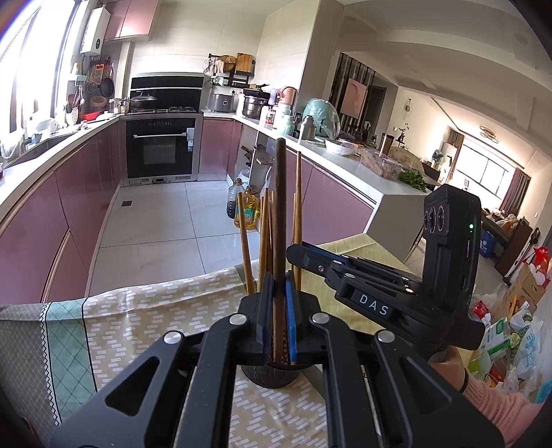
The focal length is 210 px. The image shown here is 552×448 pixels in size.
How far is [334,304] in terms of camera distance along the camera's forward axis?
1.156 feet

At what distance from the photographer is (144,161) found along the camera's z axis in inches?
74.11

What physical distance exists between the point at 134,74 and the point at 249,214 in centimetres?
216.9

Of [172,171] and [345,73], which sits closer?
[172,171]

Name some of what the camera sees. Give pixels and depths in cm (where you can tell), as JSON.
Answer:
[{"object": "dark brown chopstick", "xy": [279, 206]}, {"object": "black mesh utensil cup", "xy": [272, 373]}, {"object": "oven", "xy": [160, 148], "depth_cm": 189.3}]

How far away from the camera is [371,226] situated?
2.472 ft

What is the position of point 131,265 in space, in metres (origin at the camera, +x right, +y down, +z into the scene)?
(-0.965, 0.283, 1.149)

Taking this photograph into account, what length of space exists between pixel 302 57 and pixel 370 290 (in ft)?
6.437

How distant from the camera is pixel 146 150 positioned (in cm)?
182.5

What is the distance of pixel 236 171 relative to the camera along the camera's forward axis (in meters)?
2.165

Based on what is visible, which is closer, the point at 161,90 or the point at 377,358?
the point at 377,358

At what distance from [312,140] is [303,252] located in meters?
1.294

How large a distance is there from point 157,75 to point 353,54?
10.004ft

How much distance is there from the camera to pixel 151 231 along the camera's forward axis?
4.834ft

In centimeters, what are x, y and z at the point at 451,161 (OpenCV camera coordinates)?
(562.9, -199.8, 491.4)

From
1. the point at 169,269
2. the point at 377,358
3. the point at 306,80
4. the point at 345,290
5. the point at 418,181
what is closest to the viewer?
the point at 377,358

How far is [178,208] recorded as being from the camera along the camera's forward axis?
70.94 inches

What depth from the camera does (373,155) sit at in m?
0.933
